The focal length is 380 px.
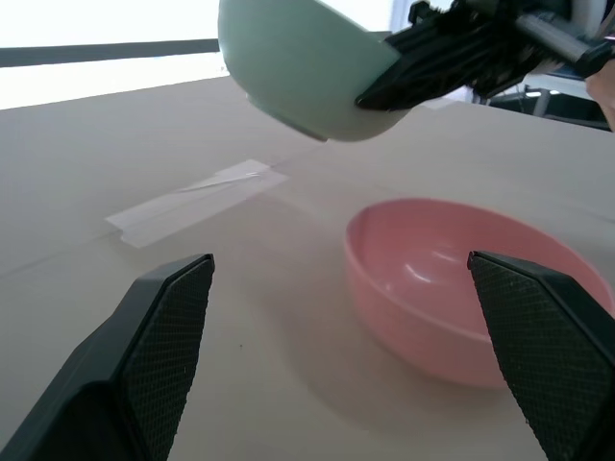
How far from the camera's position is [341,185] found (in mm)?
393

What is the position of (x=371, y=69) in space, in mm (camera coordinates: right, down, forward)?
(30, -76, 178)

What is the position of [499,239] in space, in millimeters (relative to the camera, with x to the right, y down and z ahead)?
(130, 5, 257)

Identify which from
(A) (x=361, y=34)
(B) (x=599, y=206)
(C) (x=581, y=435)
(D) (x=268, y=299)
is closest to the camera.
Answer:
(C) (x=581, y=435)

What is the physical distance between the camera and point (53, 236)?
0.964ft

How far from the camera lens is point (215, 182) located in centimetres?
38.4

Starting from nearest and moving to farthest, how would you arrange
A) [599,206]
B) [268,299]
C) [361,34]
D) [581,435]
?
[581,435], [361,34], [268,299], [599,206]

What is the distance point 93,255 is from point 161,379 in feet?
0.805

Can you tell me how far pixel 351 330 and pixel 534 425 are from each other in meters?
0.148

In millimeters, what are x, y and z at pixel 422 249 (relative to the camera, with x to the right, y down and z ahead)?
(82, 12, 271)

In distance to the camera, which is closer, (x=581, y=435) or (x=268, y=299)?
(x=581, y=435)

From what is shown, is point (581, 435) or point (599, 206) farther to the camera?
point (599, 206)

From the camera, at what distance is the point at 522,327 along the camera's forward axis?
77mm

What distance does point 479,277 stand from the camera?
0.323ft

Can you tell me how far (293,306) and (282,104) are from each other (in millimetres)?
118

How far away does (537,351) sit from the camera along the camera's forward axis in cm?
7.2

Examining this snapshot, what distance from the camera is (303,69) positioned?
179 millimetres

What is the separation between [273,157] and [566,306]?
399 millimetres

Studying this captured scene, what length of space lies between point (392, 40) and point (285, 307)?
0.520 feet

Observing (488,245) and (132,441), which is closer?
(132,441)

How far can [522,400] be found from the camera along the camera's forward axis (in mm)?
76

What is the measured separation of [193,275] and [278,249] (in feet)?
0.650

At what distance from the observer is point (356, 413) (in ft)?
0.595
